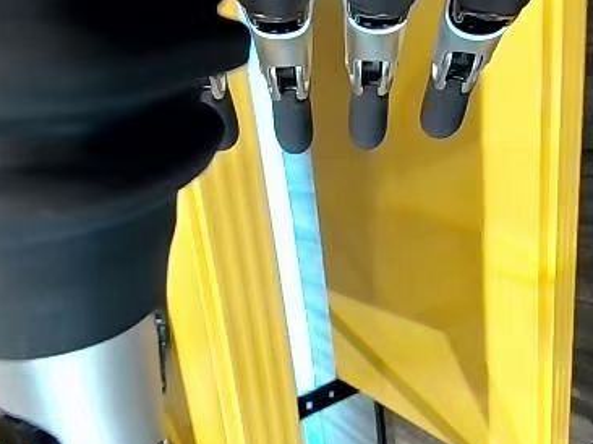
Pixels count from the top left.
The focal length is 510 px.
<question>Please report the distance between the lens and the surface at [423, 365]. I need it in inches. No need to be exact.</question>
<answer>About 26 in.</answer>
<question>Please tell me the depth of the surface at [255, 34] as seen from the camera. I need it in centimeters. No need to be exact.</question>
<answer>About 14 cm.</answer>
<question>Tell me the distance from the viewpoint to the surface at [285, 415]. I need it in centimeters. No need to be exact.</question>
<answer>About 32 cm.</answer>
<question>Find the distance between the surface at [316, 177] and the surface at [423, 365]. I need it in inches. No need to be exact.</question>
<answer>About 13 in.</answer>
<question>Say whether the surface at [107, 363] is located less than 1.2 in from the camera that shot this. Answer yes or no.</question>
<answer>No.</answer>
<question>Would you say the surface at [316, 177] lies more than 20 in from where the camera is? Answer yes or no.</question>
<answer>Yes.</answer>
